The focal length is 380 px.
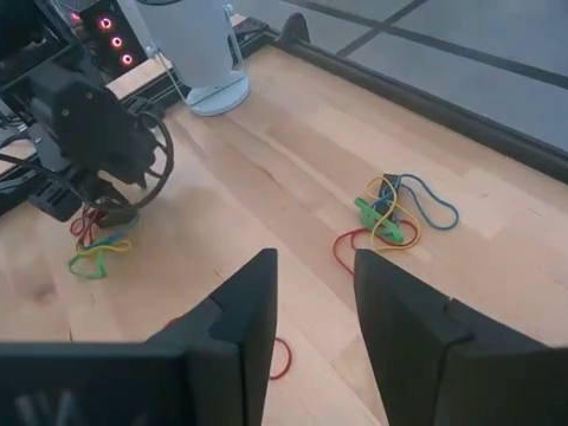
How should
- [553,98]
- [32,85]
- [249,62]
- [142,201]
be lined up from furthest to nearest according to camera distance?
1. [553,98]
2. [249,62]
3. [142,201]
4. [32,85]

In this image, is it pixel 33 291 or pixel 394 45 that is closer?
pixel 33 291

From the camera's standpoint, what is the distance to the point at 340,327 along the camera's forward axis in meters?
0.34

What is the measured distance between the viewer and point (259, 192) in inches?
18.39

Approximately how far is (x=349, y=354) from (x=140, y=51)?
8.273 ft

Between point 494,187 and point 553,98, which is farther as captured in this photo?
point 553,98

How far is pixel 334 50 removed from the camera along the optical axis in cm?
222.6

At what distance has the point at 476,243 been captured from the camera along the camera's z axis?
14.17 inches

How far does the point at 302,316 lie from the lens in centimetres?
35.8

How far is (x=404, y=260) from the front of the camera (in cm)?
36.7

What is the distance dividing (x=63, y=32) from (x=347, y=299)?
0.35m

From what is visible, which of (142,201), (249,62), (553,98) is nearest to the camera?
(142,201)

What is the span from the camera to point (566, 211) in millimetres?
357

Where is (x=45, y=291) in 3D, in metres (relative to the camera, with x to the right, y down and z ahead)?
(-0.285, 0.094, 0.452)

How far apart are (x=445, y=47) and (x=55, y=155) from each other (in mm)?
2096

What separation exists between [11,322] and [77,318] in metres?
0.09

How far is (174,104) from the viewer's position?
0.63 meters

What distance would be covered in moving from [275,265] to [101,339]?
37.1 centimetres

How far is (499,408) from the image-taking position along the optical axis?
0.163 feet

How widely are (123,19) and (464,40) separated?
1917mm

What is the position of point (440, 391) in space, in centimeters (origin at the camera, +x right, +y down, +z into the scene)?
(2.6, 2.9, 6.4)

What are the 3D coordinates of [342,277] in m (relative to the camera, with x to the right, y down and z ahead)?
(0.056, 0.062, 0.372)
